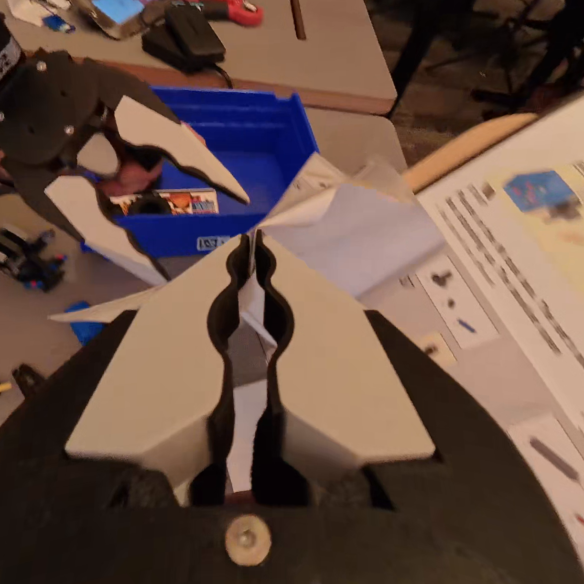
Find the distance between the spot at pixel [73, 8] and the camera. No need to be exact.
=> 61 cm.
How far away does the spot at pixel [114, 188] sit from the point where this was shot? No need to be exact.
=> It's roughly 29 cm from the lens.
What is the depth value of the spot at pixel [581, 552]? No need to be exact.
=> About 20 cm from the camera.
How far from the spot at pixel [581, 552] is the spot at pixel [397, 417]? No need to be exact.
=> Best guess: 19 cm.
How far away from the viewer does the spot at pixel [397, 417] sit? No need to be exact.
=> It's about 7 cm away.
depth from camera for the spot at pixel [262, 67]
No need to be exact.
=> 66 cm.
